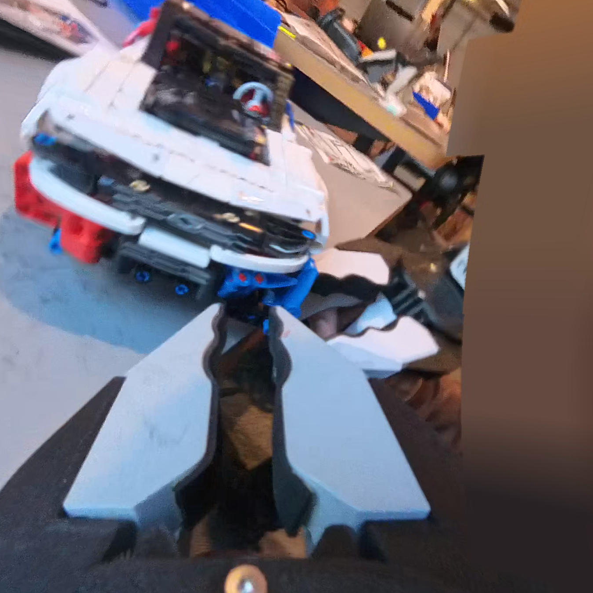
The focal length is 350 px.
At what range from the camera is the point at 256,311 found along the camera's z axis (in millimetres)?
158

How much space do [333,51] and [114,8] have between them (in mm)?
460

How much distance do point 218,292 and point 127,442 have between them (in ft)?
0.265

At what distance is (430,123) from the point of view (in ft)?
3.120

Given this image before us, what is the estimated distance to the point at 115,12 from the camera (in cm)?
52.1

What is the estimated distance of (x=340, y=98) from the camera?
0.748m

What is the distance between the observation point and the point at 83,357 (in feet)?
0.385

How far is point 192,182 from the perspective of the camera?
12.4 cm

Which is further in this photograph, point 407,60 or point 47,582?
point 407,60

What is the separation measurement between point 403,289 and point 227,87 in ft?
0.516

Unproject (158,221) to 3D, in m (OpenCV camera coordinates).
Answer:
(-0.048, -0.025, 0.120)

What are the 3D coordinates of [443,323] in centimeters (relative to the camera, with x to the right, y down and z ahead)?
(8.7, 1.9, 22.7)

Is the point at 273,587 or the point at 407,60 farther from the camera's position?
the point at 407,60

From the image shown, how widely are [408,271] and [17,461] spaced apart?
0.741ft

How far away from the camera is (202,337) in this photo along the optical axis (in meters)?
0.106

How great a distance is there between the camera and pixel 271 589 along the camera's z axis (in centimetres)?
4.5

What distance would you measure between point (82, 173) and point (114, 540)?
10.9 cm

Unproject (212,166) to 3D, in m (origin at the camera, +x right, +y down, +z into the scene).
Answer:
(-0.032, -0.047, 0.135)

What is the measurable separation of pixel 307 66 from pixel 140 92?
70.8 cm

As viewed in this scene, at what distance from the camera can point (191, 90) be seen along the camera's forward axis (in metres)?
0.164
